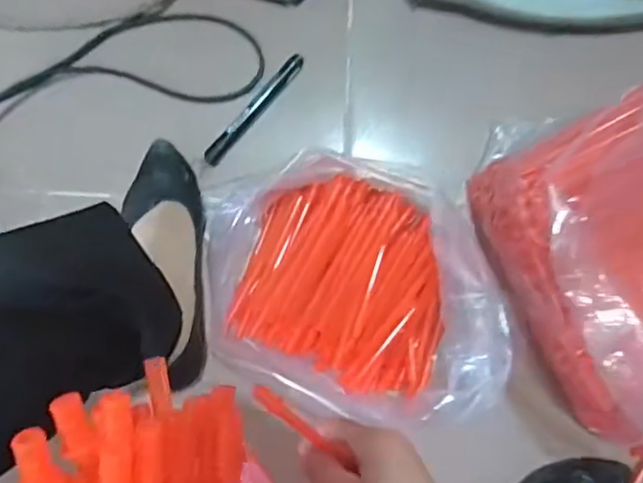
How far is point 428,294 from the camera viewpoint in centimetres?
58.2

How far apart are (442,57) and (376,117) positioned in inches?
3.62

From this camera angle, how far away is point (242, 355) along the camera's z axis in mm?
576

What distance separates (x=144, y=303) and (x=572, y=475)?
417 millimetres

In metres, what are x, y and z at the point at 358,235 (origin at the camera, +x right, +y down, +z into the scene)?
(0.035, -0.006, 0.574)

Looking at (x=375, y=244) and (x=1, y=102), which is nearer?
(x=375, y=244)

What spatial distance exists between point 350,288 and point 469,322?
0.113m

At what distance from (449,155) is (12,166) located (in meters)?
0.471

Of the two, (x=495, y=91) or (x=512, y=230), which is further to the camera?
(x=495, y=91)

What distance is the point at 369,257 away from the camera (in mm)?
576

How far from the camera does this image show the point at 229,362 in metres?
0.576

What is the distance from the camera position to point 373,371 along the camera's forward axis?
579 millimetres

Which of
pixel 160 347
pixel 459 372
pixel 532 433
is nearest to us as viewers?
pixel 160 347

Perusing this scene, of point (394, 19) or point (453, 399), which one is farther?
point (394, 19)

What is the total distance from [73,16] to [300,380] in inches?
20.01

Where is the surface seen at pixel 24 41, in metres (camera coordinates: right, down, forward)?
(-0.307, -0.206, 0.633)

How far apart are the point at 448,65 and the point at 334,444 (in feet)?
1.347

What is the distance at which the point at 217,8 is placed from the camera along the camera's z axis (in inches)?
25.63

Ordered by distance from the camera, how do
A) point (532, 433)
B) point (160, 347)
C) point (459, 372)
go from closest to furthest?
point (160, 347), point (459, 372), point (532, 433)

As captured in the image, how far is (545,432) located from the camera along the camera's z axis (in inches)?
23.67

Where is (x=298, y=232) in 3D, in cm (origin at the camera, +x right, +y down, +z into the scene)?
(-2.2, -0.8, 58.5)

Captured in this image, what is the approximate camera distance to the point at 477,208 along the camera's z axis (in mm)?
612

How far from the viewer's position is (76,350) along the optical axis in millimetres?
390
